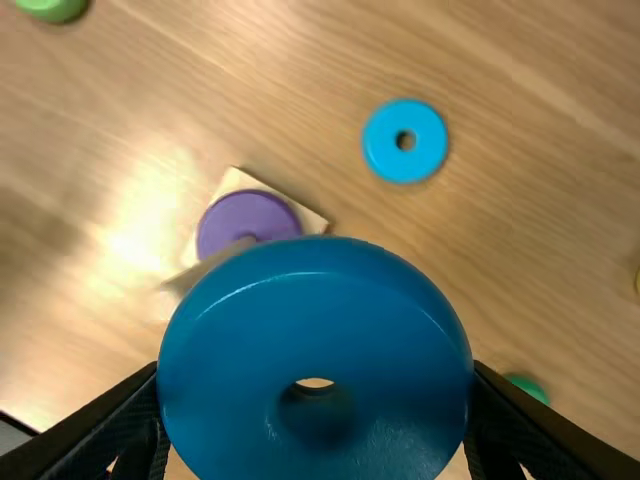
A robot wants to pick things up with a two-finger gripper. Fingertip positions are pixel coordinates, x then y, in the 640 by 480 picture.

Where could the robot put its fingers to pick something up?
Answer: [[373, 95], [428, 190]]

